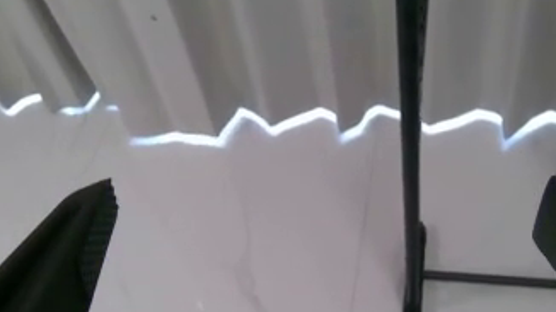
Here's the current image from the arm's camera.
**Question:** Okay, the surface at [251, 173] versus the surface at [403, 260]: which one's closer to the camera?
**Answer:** surface at [403, 260]

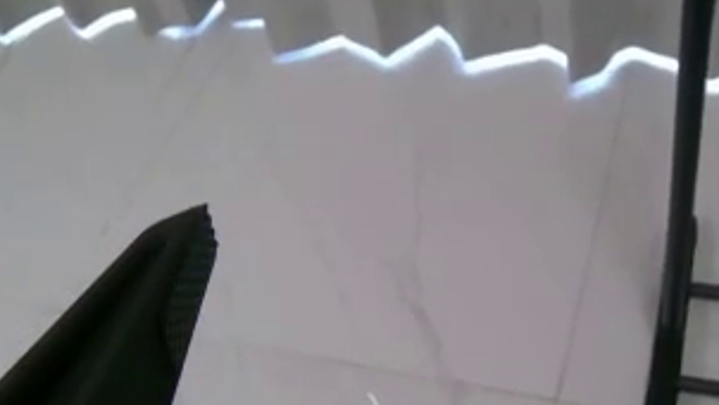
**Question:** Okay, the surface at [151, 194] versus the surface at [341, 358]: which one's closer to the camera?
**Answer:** surface at [341, 358]

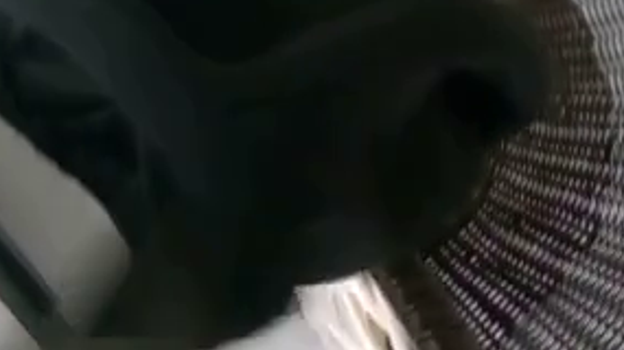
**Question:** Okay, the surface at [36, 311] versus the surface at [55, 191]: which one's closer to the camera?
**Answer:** surface at [36, 311]

